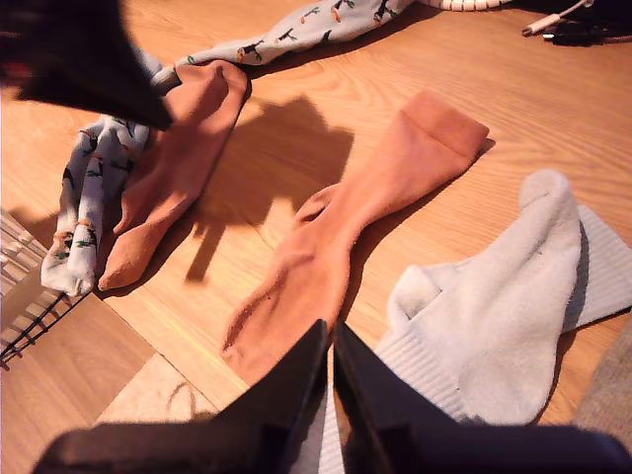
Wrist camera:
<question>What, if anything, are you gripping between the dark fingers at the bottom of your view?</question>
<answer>Nothing.</answer>
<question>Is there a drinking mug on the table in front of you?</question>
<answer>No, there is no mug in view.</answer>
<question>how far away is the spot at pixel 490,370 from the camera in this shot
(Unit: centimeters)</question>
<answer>24.7 centimetres</answer>
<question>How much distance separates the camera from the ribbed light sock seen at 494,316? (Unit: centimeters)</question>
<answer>25.8 centimetres</answer>
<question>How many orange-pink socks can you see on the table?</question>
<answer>Two.</answer>
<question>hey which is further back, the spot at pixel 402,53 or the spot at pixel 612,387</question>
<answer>the spot at pixel 402,53</answer>
